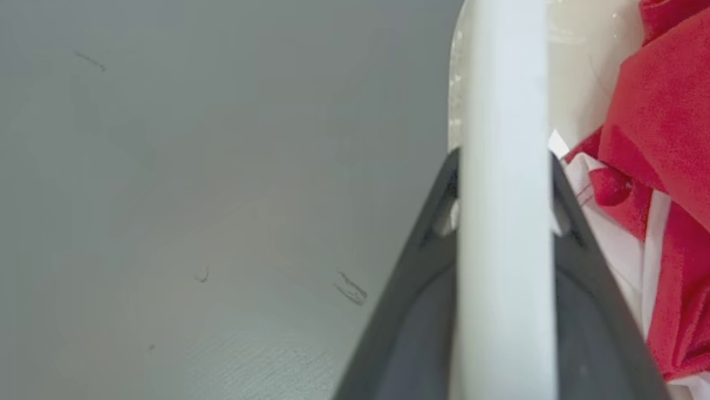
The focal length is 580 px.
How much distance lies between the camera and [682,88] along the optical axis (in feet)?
0.563

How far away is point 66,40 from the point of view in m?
0.308

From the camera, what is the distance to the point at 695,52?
0.169 m

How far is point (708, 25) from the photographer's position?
0.167 meters

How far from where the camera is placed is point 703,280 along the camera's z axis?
0.196 metres
